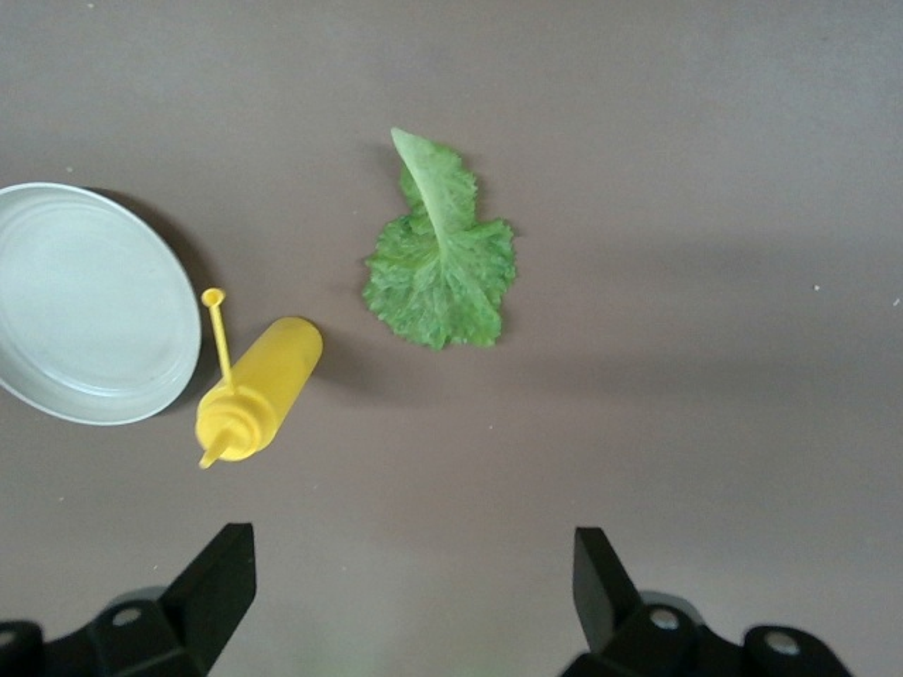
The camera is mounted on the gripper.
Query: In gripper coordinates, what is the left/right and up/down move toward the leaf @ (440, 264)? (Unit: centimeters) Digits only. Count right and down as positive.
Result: 0.3, -8.8
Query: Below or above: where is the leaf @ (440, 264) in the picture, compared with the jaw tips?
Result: above
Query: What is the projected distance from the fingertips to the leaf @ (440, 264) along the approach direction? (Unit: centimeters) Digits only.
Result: 25.3
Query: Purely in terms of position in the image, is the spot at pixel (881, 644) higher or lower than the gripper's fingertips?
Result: lower
